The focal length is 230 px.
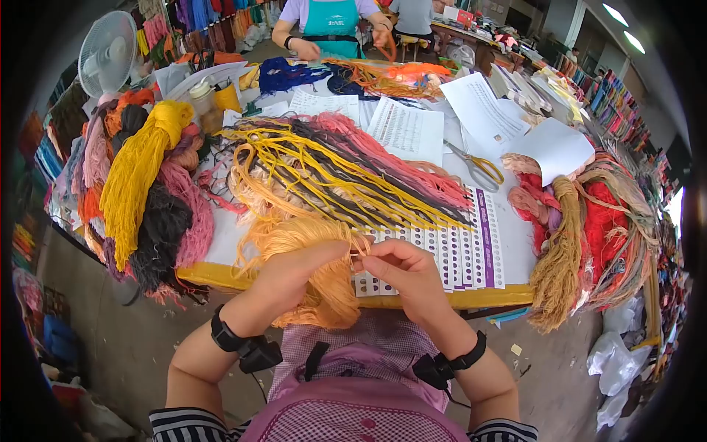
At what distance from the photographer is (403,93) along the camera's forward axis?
658 mm

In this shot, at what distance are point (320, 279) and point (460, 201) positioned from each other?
0.352 meters

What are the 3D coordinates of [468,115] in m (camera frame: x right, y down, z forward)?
(0.353, -0.328, 0.581)

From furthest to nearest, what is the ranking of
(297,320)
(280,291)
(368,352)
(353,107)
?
(353,107) → (297,320) → (368,352) → (280,291)

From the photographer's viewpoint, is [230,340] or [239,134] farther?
[239,134]

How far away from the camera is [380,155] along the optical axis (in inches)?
19.64

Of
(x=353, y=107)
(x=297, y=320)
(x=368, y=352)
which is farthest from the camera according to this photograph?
(x=353, y=107)

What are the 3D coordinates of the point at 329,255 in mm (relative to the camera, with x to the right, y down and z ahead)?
(-25, 36, 235)

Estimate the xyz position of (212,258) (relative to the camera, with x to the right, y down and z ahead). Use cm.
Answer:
(-28.3, 7.4, 38.7)

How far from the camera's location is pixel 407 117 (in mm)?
606

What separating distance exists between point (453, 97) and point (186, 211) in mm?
786

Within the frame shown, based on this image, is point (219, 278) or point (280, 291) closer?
point (280, 291)

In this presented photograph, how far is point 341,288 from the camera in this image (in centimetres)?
28.0

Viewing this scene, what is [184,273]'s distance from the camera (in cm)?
35.7

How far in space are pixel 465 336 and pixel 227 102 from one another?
0.774 meters

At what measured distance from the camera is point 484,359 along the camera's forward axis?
0.235 meters

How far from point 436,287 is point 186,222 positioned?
47.6 cm

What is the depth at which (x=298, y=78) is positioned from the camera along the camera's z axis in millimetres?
685

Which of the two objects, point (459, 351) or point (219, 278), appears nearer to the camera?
point (459, 351)

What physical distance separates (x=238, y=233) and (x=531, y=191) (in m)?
0.710

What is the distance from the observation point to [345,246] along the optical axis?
251 millimetres

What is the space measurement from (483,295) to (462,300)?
0.051 meters

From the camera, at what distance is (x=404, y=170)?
474 mm
